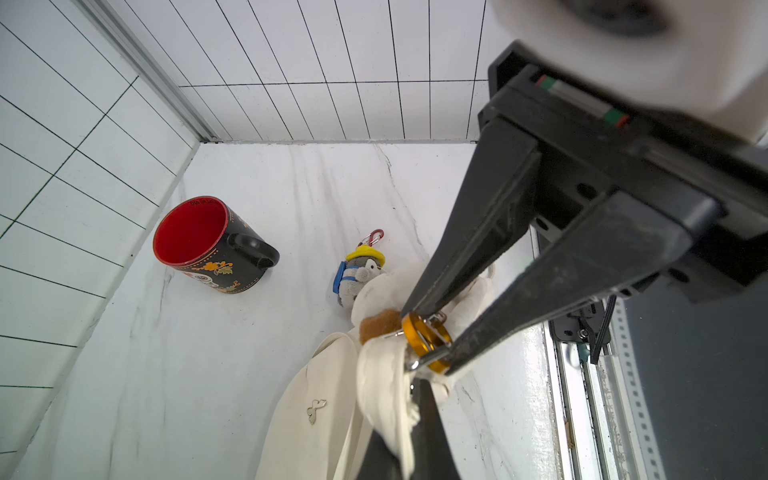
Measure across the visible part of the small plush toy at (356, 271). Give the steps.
Actual span ≈ 8.1 cm
Opposite edges: (337, 297), (375, 249)
Span in the image = sqrt((375 - 337)^2 + (297 - 249)^2) = 61 px
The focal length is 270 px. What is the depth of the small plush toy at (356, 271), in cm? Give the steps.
Distance from the camera = focal length * actual span / span in the image = 270 * 8.1 / 61 = 35.9 cm
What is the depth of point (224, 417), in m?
0.35
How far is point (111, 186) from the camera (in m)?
0.47
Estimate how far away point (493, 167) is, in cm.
9.2
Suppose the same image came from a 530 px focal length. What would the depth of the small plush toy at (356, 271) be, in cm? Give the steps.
Distance from the camera = focal length * actual span / span in the image = 530 * 8.1 / 61 = 70.4 cm
